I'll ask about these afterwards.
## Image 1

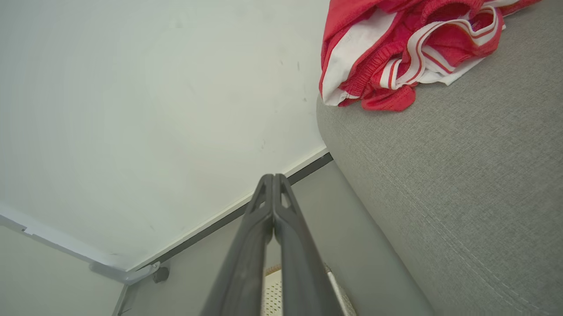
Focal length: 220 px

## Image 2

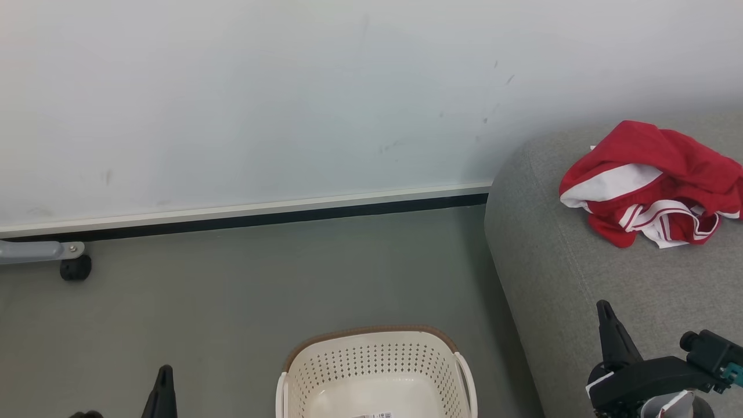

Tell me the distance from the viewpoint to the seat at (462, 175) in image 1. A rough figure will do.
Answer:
0.18 meters
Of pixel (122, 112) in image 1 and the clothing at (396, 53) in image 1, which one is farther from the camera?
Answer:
Pixel (122, 112) in image 1
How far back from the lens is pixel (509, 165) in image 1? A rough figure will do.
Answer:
0.16 meters
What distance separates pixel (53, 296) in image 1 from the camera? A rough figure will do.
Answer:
0.69 meters
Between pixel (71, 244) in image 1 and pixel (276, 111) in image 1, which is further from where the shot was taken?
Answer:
Pixel (71, 244) in image 1
